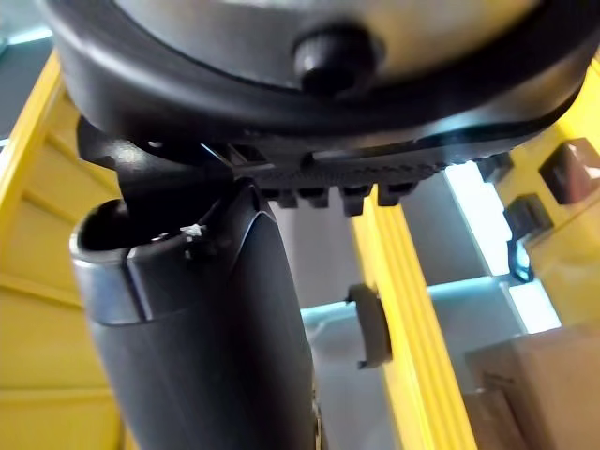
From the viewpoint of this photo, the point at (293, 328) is 9.5 centimeters away.
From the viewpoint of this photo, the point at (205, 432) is 7.0 centimeters away.
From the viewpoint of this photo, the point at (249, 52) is 4.9 centimeters away.
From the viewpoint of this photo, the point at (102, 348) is 6.7 centimeters away.
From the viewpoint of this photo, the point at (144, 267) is 6.2 centimeters away.
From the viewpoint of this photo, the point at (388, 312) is 36.3 centimeters away.
